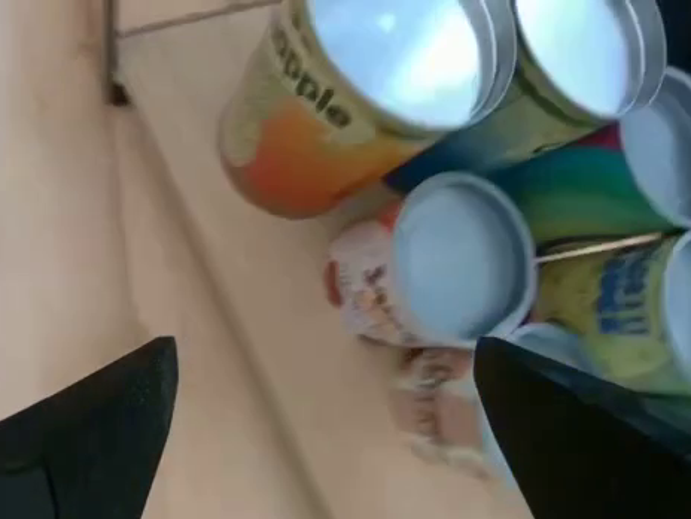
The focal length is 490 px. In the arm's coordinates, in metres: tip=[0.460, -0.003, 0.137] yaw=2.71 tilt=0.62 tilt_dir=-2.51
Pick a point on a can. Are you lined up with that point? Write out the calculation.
Can: at (376, 75)
Spot straight below the gripper: (214, 354)
Offset right in the image ≈ 0.015 m
Offset up in the image ≈ 0.074 m
Image right, in the arm's axes = (cos(yaw), sin(yaw)) = (cos(2.71), sin(2.71)) = (-0.908, 0.418)
Image up, in the arm's axes = (-sin(yaw), cos(yaw)) = (-0.418, -0.908)
Move = offset right * image right + offset up * image up = 0.015 * (-0.908, 0.418) + 0.074 * (-0.418, -0.908) = (-0.045, -0.061) m
Goal = tip + move = (0.460, -0.003) + (-0.045, -0.061) = (0.415, -0.064) m
Length of the move = sqrt((-0.045)^2 + (-0.061)^2) = 0.076 m
Lined up (within 0.02 m)? 0.076 >= 0.02, so no
